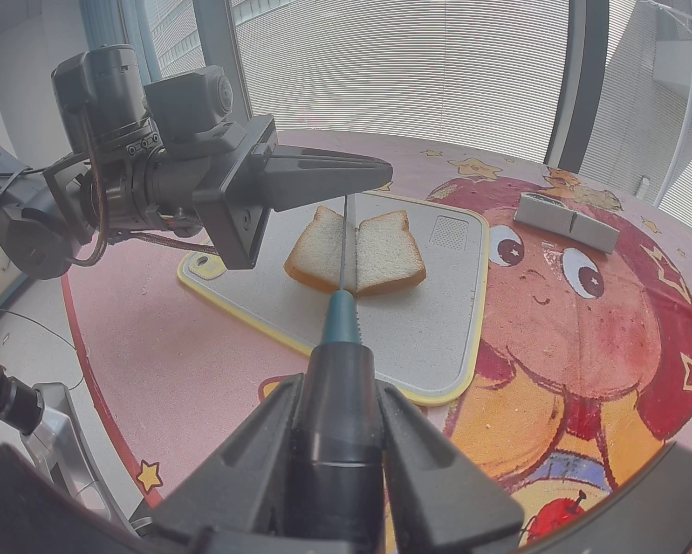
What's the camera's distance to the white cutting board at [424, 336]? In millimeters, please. Maybe 143 millimeters.
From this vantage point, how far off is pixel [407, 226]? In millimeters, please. Roughly 201 millimeters.
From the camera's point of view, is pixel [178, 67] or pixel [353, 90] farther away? It would be pixel [178, 67].
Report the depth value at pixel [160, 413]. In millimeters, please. Pixel [160, 413] sits about 117 millimeters away.
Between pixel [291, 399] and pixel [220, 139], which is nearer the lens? It's pixel [291, 399].
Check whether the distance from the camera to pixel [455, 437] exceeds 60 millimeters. yep
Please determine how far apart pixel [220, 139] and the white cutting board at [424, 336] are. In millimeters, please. approx 158 millimeters
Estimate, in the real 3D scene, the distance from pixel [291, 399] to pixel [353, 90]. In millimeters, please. Estimated: 1037 millimeters.
